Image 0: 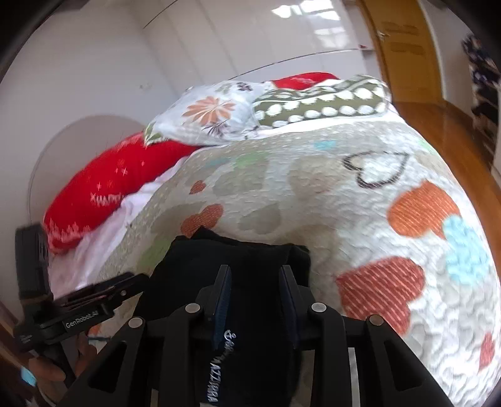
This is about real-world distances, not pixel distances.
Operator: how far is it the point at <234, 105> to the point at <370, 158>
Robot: approx. 53.3cm
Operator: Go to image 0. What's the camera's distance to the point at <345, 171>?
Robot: approx. 27.8cm
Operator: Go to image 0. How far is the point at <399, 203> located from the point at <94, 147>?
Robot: approx. 192.3cm
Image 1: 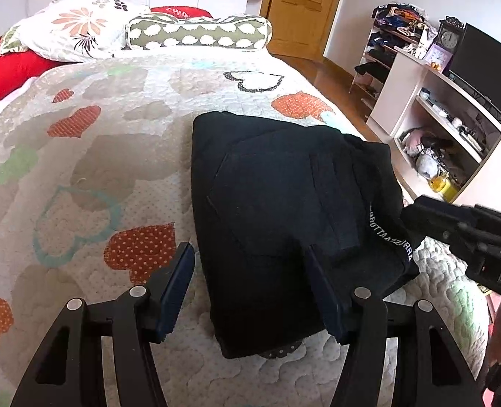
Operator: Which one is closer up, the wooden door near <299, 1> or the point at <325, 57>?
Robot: the wooden door near <299, 1>
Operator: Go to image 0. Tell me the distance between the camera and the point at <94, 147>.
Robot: approx. 115.1cm
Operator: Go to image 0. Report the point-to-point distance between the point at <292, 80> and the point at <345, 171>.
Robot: approx. 82.1cm
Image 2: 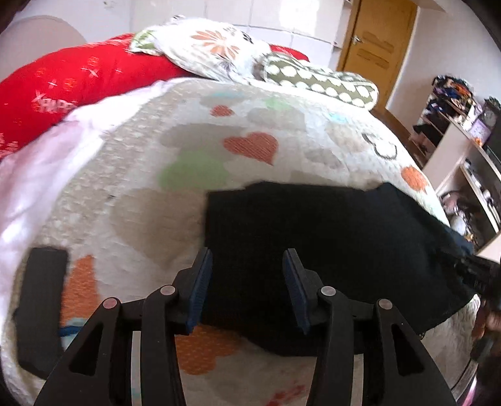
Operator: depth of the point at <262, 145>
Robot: approx. 32.0cm
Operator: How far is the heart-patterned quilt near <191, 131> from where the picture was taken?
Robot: approx. 32.5cm
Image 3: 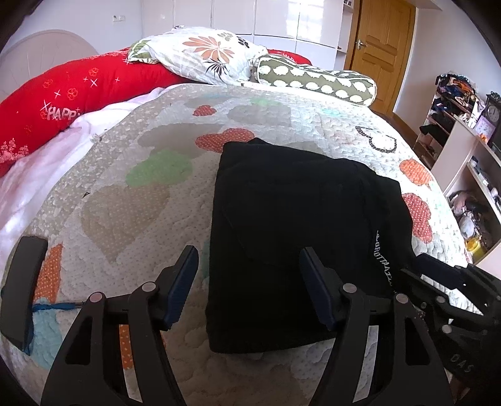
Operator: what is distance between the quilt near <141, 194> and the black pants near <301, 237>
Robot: approx. 18.4cm
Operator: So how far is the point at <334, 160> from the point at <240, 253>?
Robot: approx. 13.4cm
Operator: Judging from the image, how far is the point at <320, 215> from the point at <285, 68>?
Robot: approx. 53.8cm
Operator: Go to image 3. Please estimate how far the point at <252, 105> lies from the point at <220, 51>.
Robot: approx. 34.1cm
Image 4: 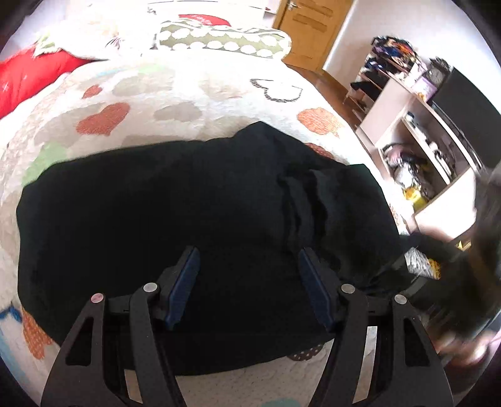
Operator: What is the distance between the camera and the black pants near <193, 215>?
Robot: approx. 14.8cm
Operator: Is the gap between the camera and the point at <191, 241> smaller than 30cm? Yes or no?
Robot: yes
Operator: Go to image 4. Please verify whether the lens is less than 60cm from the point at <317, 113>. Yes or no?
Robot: yes
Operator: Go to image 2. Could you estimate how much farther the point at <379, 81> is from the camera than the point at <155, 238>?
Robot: approx. 185.8cm
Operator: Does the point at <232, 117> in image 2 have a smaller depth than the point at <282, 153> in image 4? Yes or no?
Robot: no
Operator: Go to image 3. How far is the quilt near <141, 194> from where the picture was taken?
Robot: approx. 20.5cm
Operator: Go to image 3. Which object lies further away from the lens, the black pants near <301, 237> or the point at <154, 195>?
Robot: the point at <154, 195>
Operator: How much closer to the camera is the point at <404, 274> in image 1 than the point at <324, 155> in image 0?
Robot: 16.9cm
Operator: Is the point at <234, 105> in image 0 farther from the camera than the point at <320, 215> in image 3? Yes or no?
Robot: yes
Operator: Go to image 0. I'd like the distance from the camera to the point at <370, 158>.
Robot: approx. 27.3cm
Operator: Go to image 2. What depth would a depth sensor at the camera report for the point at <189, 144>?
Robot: approx. 30.1cm
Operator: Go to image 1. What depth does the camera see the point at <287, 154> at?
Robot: approx. 17.9cm
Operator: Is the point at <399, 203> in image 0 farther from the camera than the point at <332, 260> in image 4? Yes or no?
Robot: yes
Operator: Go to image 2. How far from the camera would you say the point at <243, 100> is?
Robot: approx. 41.5cm
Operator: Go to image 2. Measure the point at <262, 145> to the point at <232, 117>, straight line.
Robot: approx. 10.5cm
